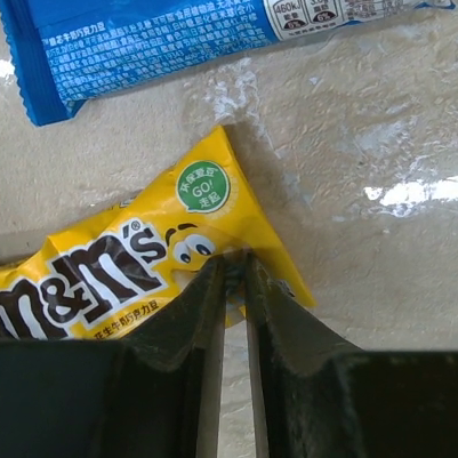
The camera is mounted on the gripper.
<question>Mirror this picture across its horizontal midline: is the yellow packet @ 106,273 now right or left of centre?</question>
<answer>Left</answer>
<question>Moving the blue bag @ 109,11 the greatest distance sideways to touch a side border, which border, right or left, would it touch?</question>
<answer>Right</answer>
